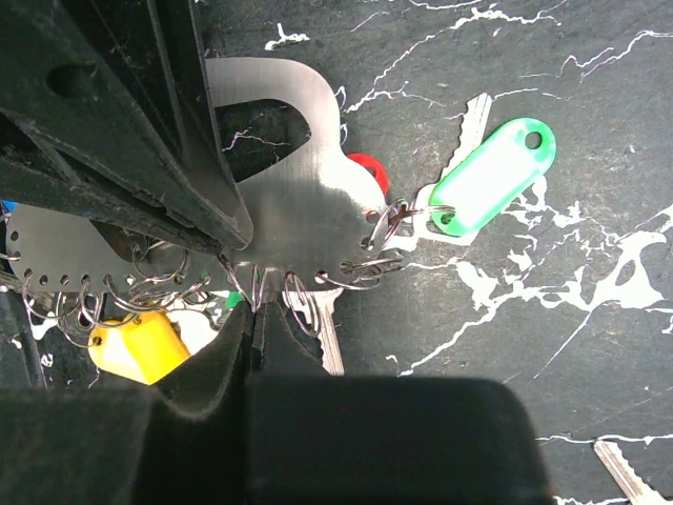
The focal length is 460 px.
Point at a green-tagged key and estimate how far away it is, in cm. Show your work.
Pixel: (510, 160)
Edge pixels: (437, 226), (548, 126)
Size in the image = sqrt((548 - 437)^2 + (226 - 126)^2) = 149 px
Actual size ≈ 4.9 cm
Distance = focal length * actual size / size in the image = 460 * 4.9 / 149 = 15.1 cm
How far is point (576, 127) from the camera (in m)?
0.15
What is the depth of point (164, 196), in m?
0.11
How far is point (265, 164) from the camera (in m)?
0.17
